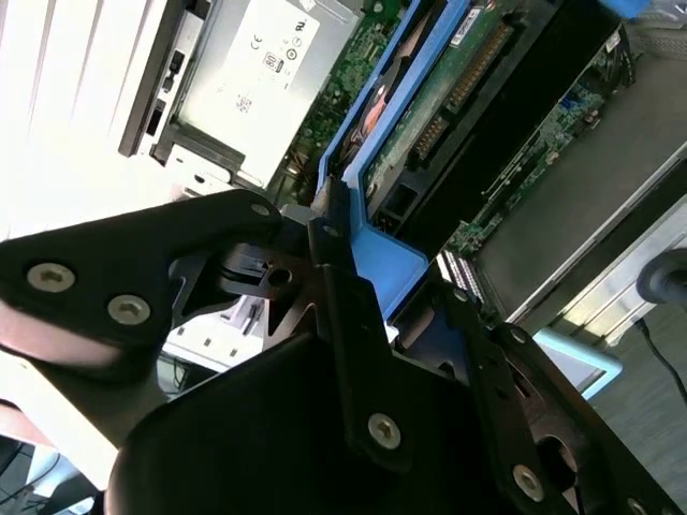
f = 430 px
### Estimate the camera's range to pixel (546, 425). Measure in centimeters.
10.0

### Tell me the distance from the viewpoint to pixel (250, 112). Measure in centimeters.
28.9

### So how far is pixel (594, 335) from pixel (520, 259), in centimeters?
28.1

### Kindly provide the distance between pixel (250, 112) and pixel (88, 366). Measure in centimeters.
25.3

